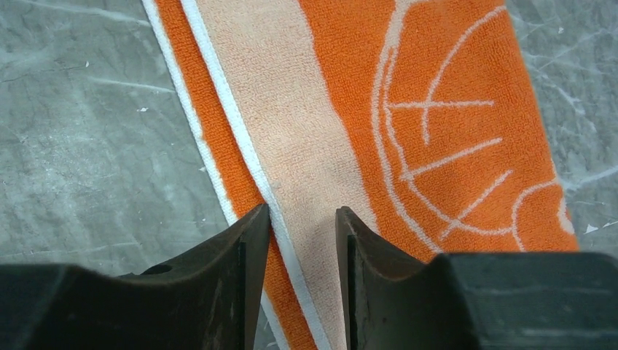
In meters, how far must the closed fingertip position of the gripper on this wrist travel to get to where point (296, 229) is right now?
0.009

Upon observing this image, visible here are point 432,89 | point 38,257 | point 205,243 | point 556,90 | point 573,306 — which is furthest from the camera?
point 556,90

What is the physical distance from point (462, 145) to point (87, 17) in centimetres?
19.2

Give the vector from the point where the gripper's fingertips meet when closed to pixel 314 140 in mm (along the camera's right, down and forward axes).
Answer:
(6, -35, 3)

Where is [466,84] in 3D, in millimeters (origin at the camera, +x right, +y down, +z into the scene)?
(84, -49, 174)

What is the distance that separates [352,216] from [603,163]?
0.20 metres

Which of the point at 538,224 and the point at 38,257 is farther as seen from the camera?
the point at 538,224

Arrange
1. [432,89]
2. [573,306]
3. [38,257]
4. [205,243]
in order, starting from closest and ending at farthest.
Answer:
[573,306]
[205,243]
[38,257]
[432,89]

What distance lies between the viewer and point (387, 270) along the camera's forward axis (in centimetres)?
7.1

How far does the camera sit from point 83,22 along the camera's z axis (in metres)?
0.14

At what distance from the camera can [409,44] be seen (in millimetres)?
164

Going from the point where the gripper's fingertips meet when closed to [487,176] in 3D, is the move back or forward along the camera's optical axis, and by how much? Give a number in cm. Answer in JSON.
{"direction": "forward", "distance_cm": 2.8}

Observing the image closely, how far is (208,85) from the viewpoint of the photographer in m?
0.15

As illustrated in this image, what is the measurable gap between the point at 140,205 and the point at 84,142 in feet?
0.12

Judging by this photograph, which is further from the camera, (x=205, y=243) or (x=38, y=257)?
(x=38, y=257)

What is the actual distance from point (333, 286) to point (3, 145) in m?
0.16

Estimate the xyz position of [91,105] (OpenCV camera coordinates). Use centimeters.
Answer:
(-9.9, -3.0, 13.9)

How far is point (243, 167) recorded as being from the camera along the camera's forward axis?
14.9 cm

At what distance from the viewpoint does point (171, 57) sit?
5.67 inches

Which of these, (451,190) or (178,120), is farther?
(451,190)

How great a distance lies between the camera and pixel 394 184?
16.3 cm

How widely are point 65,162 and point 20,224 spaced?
31 millimetres

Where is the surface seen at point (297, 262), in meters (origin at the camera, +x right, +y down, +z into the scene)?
(-0.008, 0.043, 0.152)

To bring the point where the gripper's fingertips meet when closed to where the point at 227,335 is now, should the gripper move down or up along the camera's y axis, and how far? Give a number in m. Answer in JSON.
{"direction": "down", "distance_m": 0.022}

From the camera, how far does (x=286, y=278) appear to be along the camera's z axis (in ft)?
0.50

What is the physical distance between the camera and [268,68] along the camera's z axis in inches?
5.79

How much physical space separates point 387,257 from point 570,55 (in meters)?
0.22
